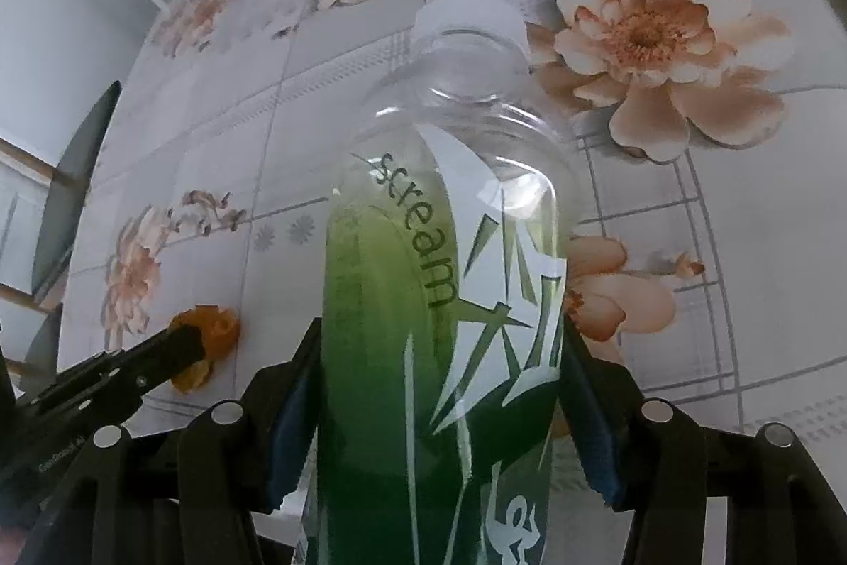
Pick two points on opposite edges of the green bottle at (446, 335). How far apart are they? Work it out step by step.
Actual size ≈ 5.3 cm
Endpoints: (323, 327), (560, 344)
Apparent size = sqrt((560 - 323)^2 + (344 - 327)^2) = 238 px
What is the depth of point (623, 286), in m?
0.130
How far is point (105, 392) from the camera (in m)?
0.132
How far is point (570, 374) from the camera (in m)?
0.095
